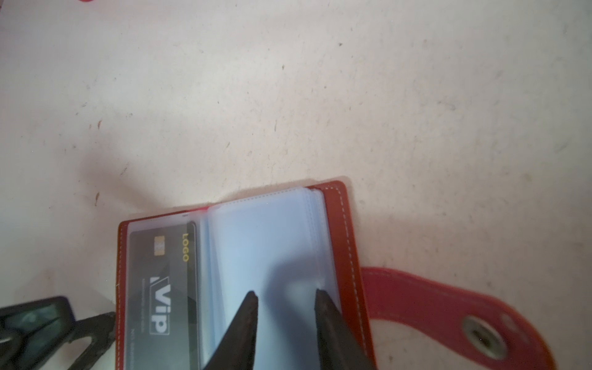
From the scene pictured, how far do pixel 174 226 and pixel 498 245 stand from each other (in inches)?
6.53

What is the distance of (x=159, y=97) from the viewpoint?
0.539ft

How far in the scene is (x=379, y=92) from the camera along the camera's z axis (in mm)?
111

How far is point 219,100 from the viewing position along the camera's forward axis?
0.144 meters

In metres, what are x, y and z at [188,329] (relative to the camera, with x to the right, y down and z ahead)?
(-0.056, 0.078, 0.120)

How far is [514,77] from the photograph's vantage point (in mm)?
94

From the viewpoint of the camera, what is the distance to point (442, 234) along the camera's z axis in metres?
0.093

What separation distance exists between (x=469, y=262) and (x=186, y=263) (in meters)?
0.145

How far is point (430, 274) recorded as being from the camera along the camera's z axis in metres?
0.093

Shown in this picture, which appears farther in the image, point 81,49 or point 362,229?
point 81,49

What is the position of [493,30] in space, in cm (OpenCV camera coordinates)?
(10.0, -6.9, 9.9)

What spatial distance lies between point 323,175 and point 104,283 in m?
0.179

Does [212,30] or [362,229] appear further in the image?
[212,30]

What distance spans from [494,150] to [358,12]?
99mm

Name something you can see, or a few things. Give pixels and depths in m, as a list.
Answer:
- blank sleeves (265,243): 0.112 m

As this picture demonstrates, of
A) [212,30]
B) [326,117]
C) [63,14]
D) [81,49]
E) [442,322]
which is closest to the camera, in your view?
[442,322]

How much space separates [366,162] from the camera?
108 millimetres

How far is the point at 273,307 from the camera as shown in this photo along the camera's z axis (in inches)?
4.20
